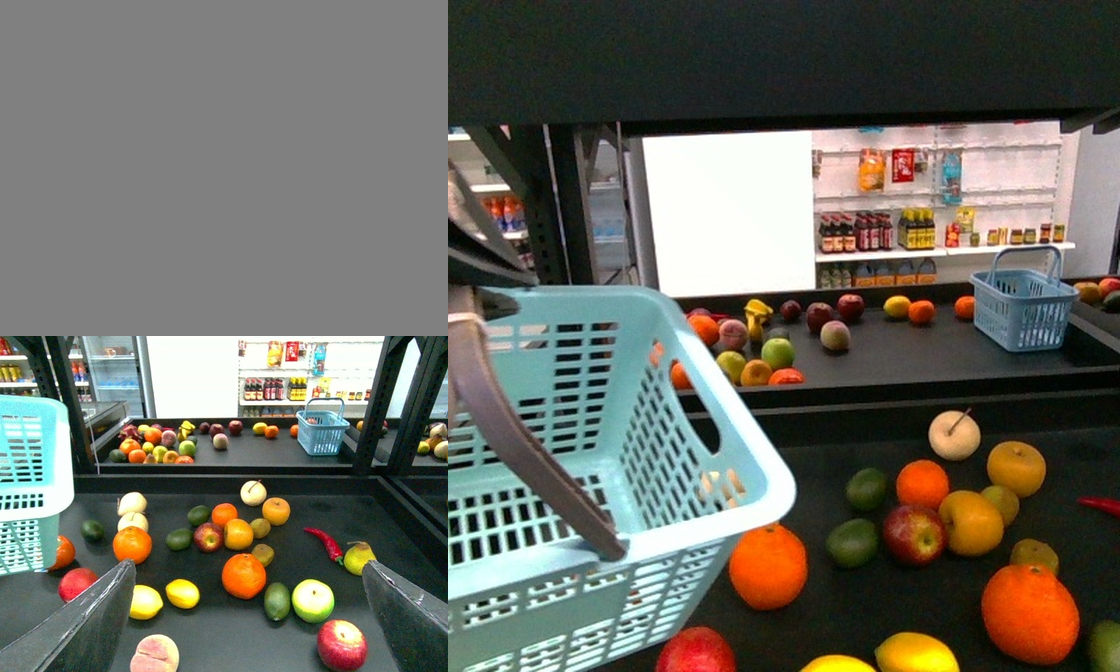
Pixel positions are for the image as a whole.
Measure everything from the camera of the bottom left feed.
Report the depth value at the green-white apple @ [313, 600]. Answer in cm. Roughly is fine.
Somewhere near 54 centimeters.
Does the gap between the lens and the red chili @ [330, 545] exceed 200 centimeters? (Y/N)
N
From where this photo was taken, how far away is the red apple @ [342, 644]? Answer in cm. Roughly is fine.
45 centimeters or so.
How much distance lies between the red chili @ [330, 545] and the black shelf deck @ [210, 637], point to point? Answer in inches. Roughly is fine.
My estimate is 16 inches.
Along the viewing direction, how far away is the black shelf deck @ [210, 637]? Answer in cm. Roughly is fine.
Approximately 54 centimeters.
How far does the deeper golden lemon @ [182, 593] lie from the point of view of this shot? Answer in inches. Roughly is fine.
Approximately 23 inches.
